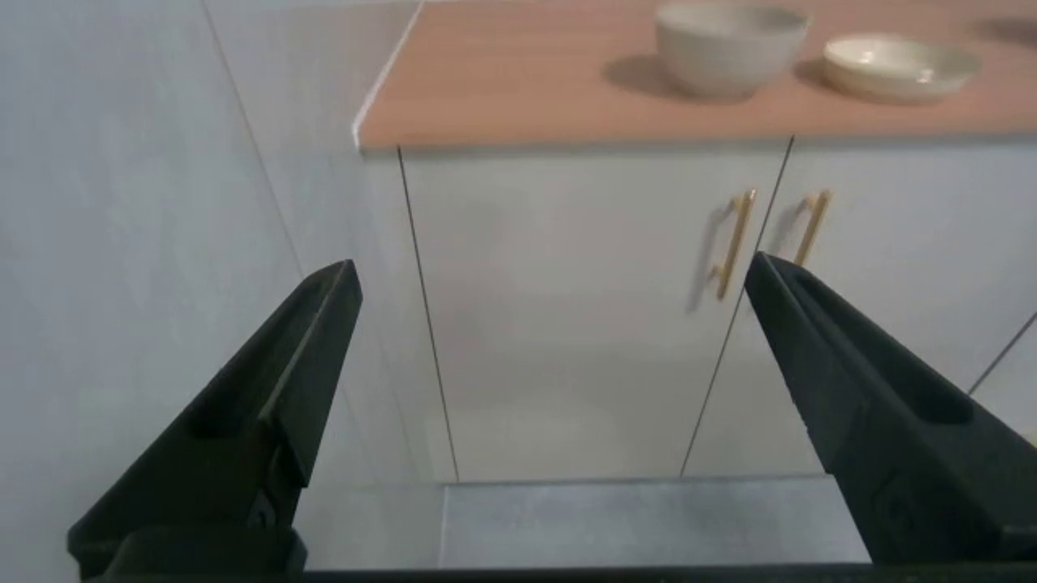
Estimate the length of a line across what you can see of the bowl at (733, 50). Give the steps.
Actual size ≈ 12.4 cm
Edge pixels: (658, 50), (796, 50)
Size in the image = 796 − 658 = 138 px
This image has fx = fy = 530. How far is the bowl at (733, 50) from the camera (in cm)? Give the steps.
Distance from the camera = focal length × actual size ÷ size in the image = 530 × 12.4 ÷ 138 = 47.6 cm
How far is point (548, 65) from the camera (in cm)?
59.6
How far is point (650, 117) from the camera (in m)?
0.52
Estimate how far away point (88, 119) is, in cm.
19.3
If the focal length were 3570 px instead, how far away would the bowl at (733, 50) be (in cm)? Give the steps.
Distance from the camera = focal length × actual size ÷ size in the image = 3570 × 12.4 ÷ 138 = 320.8 cm
